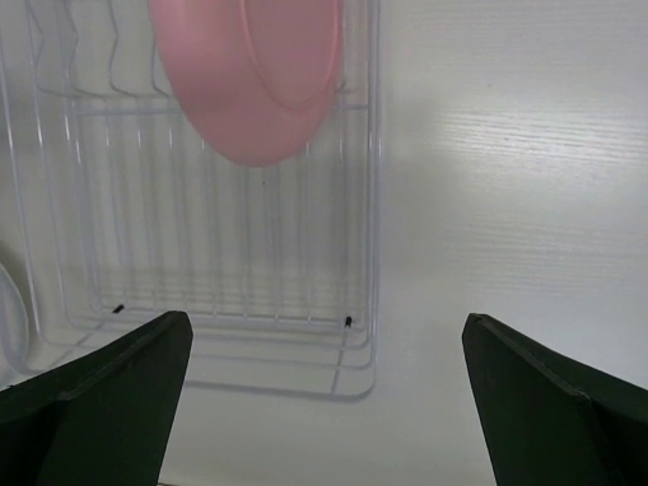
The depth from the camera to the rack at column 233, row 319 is 49.1 centimeters.
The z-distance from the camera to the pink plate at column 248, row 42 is 27.0 centimeters.
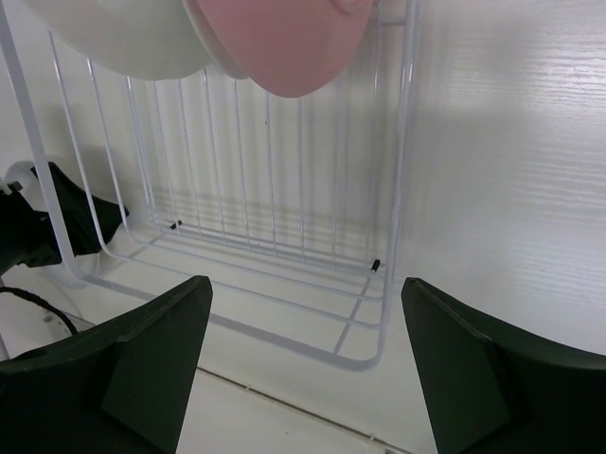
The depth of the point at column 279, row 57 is 15.7 centimeters.
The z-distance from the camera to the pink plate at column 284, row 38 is 15.3 centimeters.
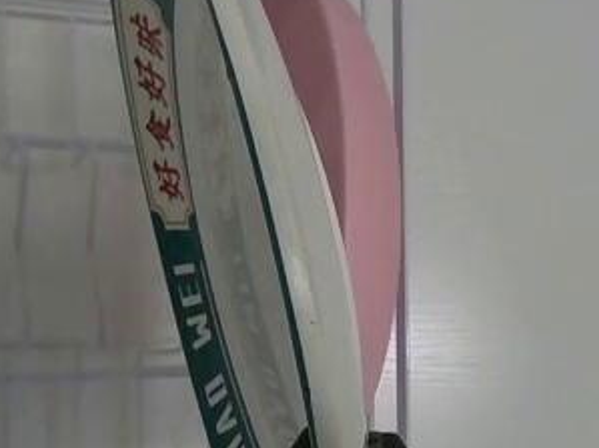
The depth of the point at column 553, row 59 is 47.3 centimeters.
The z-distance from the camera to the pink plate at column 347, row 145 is 21.6 centimeters.
